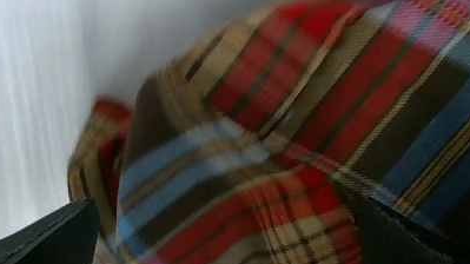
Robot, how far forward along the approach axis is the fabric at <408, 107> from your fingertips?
around 0.6 in

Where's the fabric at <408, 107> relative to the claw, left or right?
right

